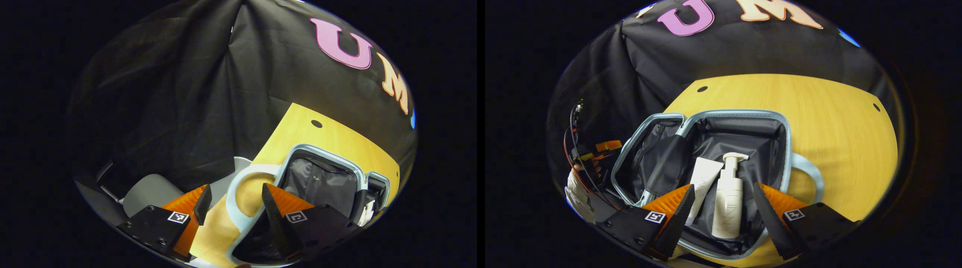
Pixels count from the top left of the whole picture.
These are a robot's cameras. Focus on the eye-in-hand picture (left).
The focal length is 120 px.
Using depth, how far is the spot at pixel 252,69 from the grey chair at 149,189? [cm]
83.7
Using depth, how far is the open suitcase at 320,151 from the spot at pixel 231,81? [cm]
55.1
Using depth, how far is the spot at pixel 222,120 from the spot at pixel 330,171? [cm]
58.5
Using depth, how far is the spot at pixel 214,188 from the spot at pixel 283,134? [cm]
82.7
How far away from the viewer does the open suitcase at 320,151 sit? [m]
0.214
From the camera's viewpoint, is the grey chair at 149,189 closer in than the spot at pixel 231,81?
yes
